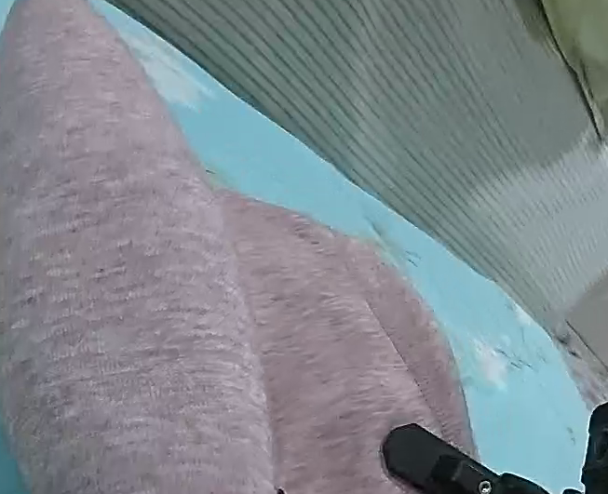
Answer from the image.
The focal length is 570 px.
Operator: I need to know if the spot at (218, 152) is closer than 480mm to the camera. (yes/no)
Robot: yes
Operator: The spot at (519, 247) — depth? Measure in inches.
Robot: I'd estimate 29.5in.
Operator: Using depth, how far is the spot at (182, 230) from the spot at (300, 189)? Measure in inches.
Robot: About 13.0in apart.
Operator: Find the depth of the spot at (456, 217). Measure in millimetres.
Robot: The camera is 641mm from the spot at (456, 217).
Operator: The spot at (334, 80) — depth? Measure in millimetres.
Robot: Its depth is about 447mm.
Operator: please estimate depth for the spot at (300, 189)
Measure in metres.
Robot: Close to 0.439m.
